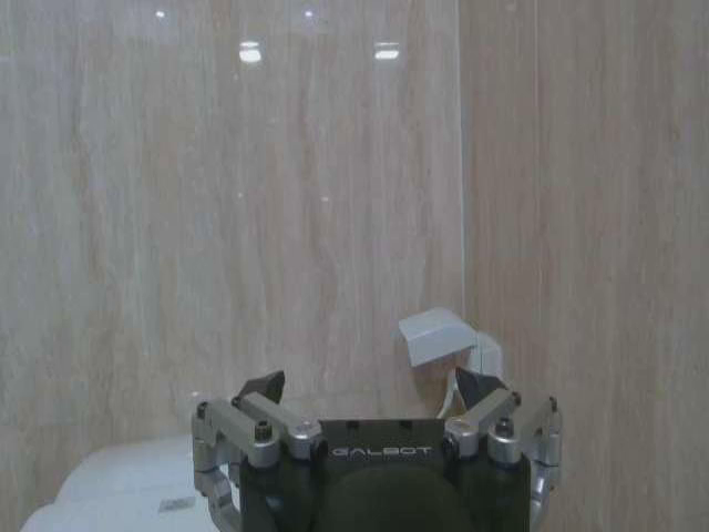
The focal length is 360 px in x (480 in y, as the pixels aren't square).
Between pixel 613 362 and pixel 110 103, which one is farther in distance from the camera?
pixel 110 103

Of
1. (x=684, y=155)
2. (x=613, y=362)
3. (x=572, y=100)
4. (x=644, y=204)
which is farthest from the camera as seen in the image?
(x=572, y=100)

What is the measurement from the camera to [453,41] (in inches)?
26.77

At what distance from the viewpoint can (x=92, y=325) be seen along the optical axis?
656 mm

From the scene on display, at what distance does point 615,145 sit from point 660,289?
11.2 centimetres

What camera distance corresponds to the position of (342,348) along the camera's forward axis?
69.8cm

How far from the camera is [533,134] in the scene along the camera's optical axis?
471 millimetres

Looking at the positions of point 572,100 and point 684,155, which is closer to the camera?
point 684,155

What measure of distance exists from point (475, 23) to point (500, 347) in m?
0.414

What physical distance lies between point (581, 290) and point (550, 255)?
0.196ft

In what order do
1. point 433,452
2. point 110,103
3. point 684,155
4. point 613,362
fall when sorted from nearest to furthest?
point 433,452
point 684,155
point 613,362
point 110,103

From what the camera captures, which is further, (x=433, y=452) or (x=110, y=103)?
(x=110, y=103)

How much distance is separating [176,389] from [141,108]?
1.285 ft

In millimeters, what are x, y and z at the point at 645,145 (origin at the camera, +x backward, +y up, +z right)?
(-315, 81, 256)

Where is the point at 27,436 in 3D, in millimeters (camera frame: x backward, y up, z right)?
(-654, -231, -601)

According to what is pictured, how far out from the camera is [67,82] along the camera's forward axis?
2.085 ft

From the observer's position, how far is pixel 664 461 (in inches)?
12.07

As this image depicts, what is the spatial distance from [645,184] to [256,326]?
593 mm

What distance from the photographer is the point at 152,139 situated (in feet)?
2.124

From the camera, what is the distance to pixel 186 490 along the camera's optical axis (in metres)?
0.459

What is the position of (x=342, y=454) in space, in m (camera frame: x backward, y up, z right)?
(-0.129, -0.050, -0.005)

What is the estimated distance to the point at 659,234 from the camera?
305 mm

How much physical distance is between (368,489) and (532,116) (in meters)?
0.474
